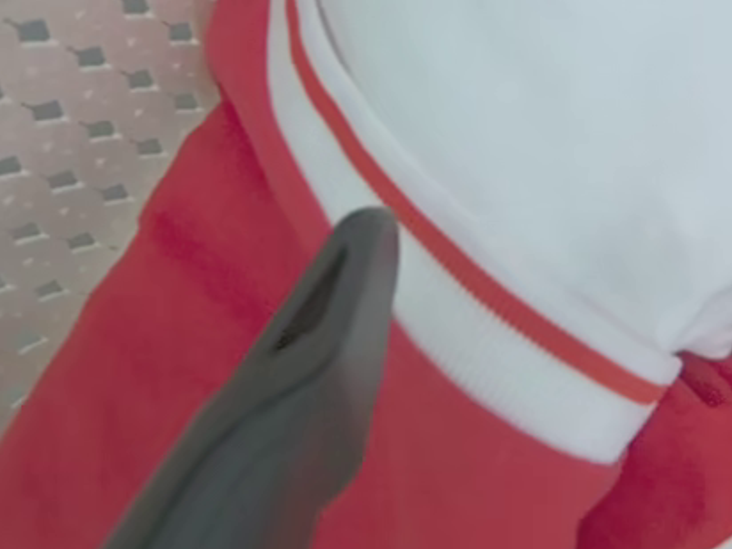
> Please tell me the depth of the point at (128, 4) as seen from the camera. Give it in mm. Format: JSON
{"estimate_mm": 178}
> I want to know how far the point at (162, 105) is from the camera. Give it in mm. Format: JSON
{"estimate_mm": 204}
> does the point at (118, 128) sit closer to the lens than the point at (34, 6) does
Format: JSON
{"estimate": false}
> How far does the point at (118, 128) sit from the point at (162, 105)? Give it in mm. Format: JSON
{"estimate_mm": 10}
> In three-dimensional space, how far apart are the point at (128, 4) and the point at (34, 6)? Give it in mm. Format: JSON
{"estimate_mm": 20}
